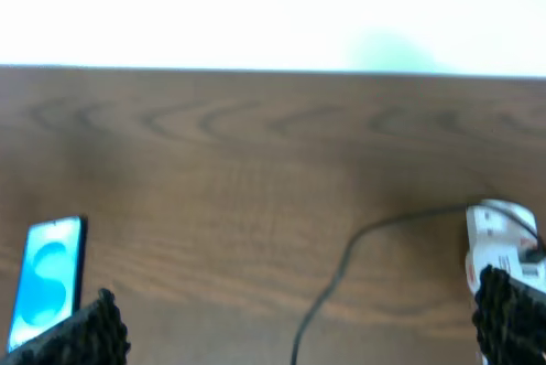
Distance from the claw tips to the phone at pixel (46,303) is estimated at 17 inches.
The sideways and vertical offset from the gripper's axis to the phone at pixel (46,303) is 11 inches left and 9 inches down.
